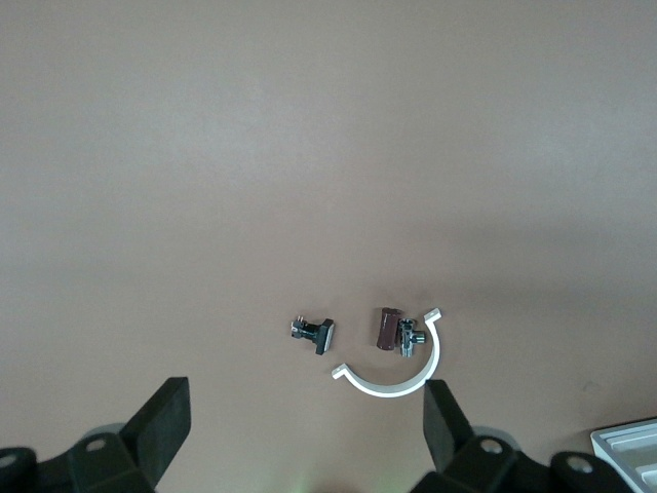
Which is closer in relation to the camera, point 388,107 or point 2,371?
point 388,107

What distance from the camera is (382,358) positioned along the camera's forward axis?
0.647m

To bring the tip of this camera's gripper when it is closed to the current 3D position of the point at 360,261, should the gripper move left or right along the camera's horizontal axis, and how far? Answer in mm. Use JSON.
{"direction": "right", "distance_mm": 55}

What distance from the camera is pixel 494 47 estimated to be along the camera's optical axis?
548mm

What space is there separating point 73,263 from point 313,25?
0.539m

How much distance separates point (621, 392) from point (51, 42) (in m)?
1.033

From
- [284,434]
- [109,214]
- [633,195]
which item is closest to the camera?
[633,195]

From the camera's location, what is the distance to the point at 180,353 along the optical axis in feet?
2.213

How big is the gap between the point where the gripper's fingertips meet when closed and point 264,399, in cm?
55.8

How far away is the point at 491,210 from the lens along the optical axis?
0.590 meters

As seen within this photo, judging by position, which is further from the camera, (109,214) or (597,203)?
(109,214)

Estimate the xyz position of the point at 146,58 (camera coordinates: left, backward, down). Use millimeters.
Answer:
(276, -588, -287)

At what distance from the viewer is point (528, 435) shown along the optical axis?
651mm

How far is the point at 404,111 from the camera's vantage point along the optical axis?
0.574 metres

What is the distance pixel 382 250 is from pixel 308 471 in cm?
41.7

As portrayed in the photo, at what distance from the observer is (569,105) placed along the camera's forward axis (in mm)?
554

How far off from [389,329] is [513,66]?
418mm

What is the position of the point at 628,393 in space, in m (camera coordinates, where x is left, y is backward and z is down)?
(-0.470, -0.625, 0.226)

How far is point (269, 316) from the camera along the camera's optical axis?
25.57 inches

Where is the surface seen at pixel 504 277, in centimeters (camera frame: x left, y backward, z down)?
(-26.4, -60.7, 4.1)

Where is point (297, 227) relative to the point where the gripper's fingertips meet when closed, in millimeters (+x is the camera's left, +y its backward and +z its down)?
(43, -454, -99)

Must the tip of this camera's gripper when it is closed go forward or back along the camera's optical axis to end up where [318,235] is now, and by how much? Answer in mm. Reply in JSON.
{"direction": "forward", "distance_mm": 454}

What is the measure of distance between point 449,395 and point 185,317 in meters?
0.604

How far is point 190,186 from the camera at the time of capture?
61.9 cm

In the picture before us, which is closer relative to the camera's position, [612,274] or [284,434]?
[612,274]

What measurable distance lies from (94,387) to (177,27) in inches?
24.19

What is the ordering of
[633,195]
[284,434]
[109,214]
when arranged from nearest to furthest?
[633,195], [109,214], [284,434]
